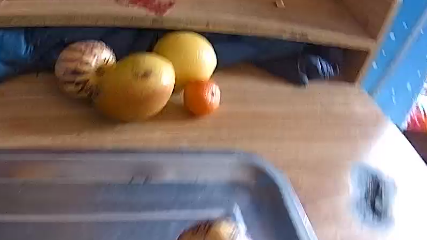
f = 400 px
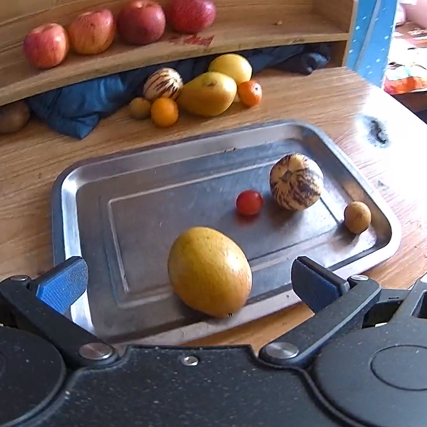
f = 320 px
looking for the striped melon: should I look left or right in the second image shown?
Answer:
right
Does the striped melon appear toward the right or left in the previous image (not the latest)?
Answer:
left
